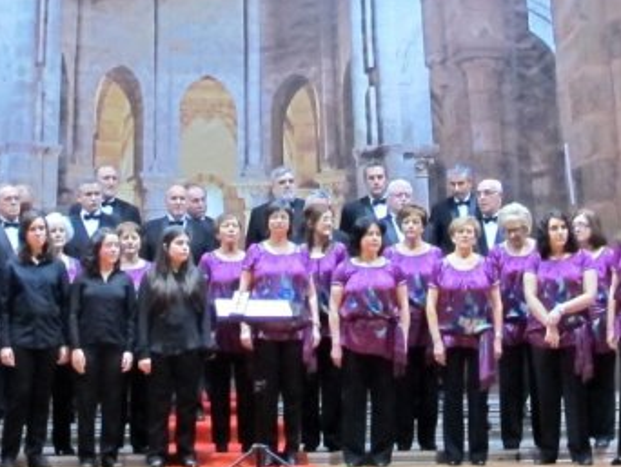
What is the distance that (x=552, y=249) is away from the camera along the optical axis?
26.8 feet

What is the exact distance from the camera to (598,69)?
10.5 metres

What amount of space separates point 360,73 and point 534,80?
1.42 m

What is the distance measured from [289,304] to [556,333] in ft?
5.54

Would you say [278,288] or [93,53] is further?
[93,53]

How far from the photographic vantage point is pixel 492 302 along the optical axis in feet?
26.0

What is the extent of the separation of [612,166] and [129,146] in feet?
12.6

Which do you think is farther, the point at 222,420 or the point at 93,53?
the point at 93,53

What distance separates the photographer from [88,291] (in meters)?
7.84

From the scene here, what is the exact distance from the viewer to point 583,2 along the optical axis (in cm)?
1059

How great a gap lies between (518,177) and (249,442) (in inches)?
140

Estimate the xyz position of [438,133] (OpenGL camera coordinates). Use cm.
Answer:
(101, 79, -1031)

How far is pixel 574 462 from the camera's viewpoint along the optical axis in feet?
26.0

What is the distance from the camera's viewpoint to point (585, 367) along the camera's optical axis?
803 cm

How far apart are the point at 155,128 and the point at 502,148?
2.76 m

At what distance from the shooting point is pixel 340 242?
8323mm

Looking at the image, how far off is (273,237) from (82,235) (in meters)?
1.58

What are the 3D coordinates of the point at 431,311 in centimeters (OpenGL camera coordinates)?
(73, -47, -788)

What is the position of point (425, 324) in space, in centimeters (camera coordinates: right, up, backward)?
(71, -56, -813)

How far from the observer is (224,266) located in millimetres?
8178

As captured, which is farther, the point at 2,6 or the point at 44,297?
the point at 2,6
